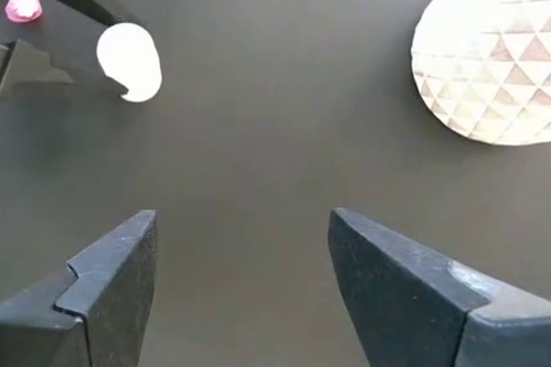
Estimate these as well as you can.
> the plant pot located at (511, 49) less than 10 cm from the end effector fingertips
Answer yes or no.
No
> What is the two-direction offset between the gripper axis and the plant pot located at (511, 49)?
Right 14.5 cm, up 3.6 cm
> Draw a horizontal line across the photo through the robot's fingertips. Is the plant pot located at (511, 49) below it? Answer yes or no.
No
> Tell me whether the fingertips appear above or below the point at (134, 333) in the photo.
Above
